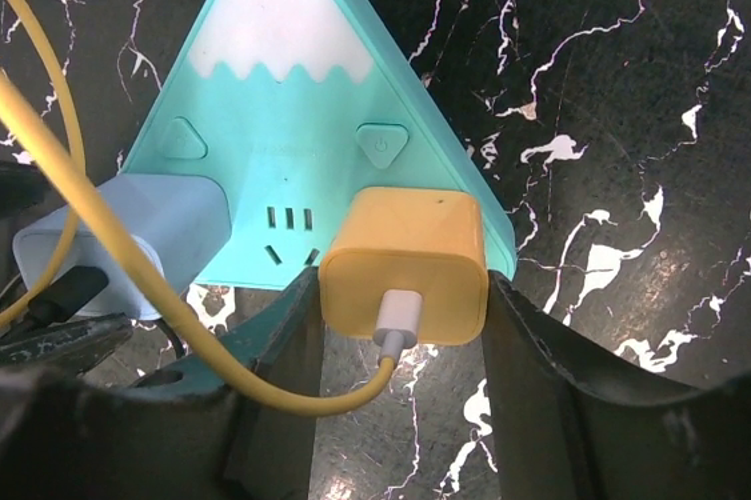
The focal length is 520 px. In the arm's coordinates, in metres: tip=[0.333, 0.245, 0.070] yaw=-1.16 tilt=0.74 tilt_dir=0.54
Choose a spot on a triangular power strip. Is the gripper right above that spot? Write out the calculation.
Triangular power strip: at (291, 102)
Going straight down, the gripper lands at: (404, 281)
Gap right in the image ≈ -0.035 m
Gap up in the image ≈ 0.051 m
Image right, in the arm's axes = (cos(yaw), sin(yaw)) = (cos(-1.16), sin(-1.16)) = (0.399, -0.917)
Image up, in the arm's axes = (-sin(yaw), cos(yaw)) = (0.917, 0.399)
Move = gap right × image right + gap up × image up = -0.035 × (0.399, -0.917) + 0.051 × (0.917, 0.399) = (0.033, 0.052) m
Target = tip + move = (0.333, 0.245) + (0.033, 0.052) = (0.366, 0.297) m
Distance to move = √(0.033² + 0.052²) = 0.062 m
Lined up (within 0.02 m)? 0.062 ≥ 0.02, so no
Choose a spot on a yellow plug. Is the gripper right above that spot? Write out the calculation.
Yellow plug: at (403, 238)
Going straight down, the gripper lands at: (404, 281)
Gap right in the image ≈ 0.001 m
Gap up in the image ≈ 0.016 m
Image right, in the arm's axes = (cos(yaw), sin(yaw)) = (cos(-1.16), sin(-1.16)) = (0.399, -0.917)
Image up, in the arm's axes = (-sin(yaw), cos(yaw)) = (0.917, 0.399)
Move = gap right × image right + gap up × image up = 0.001 × (0.399, -0.917) + 0.016 × (0.917, 0.399) = (0.015, 0.005) m
Target = tip + move = (0.333, 0.245) + (0.015, 0.005) = (0.348, 0.250) m
Distance to move = √(0.015² + 0.005²) = 0.016 m
Lined up (within 0.02 m)? 0.016 < 0.02, so yes
